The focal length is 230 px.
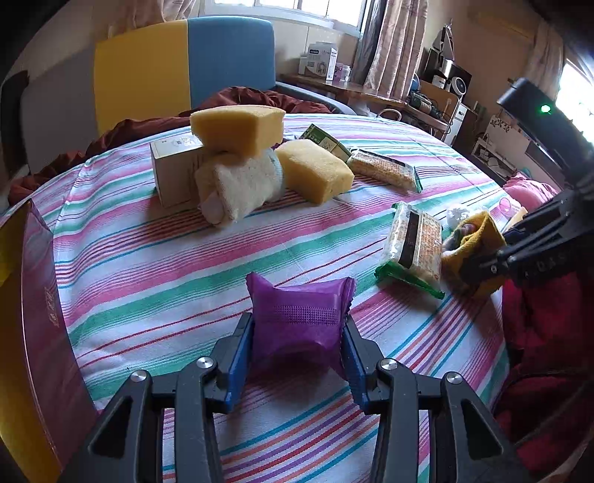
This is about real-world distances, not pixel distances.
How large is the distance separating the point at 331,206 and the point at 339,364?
0.16m

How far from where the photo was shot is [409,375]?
6.6 cm

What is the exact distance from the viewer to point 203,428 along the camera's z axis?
0.149 ft

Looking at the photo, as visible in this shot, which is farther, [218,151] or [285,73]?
[285,73]

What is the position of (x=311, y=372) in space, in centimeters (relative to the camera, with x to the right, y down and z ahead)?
(0.9, 6.1, 11.3)

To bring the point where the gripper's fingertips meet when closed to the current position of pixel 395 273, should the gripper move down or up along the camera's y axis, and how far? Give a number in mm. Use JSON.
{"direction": "up", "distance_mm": 25}

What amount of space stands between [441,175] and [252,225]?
369 millimetres

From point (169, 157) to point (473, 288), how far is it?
280 millimetres

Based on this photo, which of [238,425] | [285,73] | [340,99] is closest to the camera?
[238,425]

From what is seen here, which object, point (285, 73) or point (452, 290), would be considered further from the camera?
point (285, 73)

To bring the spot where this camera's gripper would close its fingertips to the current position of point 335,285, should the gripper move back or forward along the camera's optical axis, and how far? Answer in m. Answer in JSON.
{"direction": "back", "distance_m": 0.023}

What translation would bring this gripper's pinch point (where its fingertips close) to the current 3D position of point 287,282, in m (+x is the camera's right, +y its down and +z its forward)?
(-0.004, -0.020, 0.020)

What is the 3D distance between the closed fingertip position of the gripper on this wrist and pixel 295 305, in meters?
0.04

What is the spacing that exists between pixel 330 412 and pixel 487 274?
0.14 meters

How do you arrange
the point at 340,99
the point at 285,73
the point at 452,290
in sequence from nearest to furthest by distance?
the point at 452,290 < the point at 340,99 < the point at 285,73

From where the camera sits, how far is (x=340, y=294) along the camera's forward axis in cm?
10.4

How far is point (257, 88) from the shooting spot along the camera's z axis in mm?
752

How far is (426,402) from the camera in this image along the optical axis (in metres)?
0.06

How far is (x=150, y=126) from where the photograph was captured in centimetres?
30.3

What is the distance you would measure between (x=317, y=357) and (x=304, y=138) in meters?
0.27

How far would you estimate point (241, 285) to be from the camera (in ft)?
0.47

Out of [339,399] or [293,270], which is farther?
[293,270]

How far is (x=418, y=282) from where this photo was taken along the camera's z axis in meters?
0.15

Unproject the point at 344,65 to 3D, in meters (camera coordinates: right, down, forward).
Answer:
(0.303, -1.189, 1.000)

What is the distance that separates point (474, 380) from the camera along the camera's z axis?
0.368ft

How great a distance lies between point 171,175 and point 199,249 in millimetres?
73

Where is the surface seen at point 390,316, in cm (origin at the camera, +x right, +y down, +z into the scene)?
(6.6, 3.9, 14.3)
